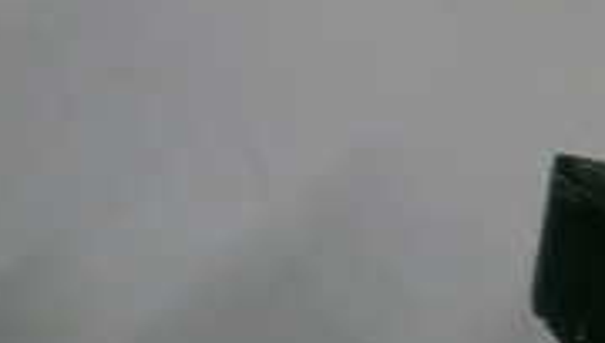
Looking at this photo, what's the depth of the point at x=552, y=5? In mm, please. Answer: The distance between the lens and the point at x=552, y=5 is 185 mm.
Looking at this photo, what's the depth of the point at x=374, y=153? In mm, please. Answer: The distance between the lens and the point at x=374, y=153 is 151 mm.
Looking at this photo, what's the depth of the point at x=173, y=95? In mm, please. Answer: The distance between the lens and the point at x=173, y=95 is 145 mm.
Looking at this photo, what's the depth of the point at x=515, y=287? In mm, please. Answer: The distance between the lens and the point at x=515, y=287 is 143 mm.
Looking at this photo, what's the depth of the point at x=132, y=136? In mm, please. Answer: The distance between the lens and the point at x=132, y=136 is 138 mm.
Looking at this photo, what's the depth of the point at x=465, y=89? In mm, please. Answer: The distance between the lens and the point at x=465, y=89 is 165 mm.
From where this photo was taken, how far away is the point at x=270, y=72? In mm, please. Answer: The camera's distance to the point at x=270, y=72 comes out to 154 mm.
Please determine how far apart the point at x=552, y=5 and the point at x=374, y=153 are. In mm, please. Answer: distance from the point at x=552, y=5 to the point at x=374, y=153 is roughly 66 mm
